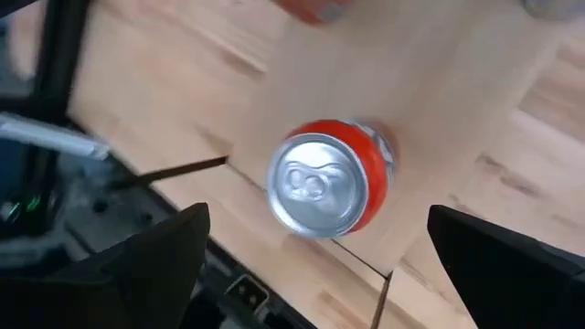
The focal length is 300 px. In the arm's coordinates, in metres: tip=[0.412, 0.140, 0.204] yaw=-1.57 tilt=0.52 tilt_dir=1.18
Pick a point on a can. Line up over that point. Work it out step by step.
Can: pixel (332, 163)
Spot straight below the gripper: (364, 185)
Error right in the image ≈ -0.017 m
Error up in the image ≈ 0.010 m
Image right, in the arm's axes = (cos(yaw), sin(yaw)) = (cos(-1.57), sin(-1.57)) = (0.001, -1.000)
Image up, in the arm's axes = (-sin(yaw), cos(yaw)) = (1.000, 0.001)
Move = error right × image right + error up × image up = -0.017 × (0.001, -1.000) + 0.010 × (1.000, 0.001) = (0.010, 0.017) m
Target = tip + move = (0.412, 0.140) + (0.010, 0.017) = (0.422, 0.157) m
Length of the move = √(0.010² + 0.017²) = 0.01972 m
Lined up already (within 0.02 m)? 0.01972 < 0.02, so yes
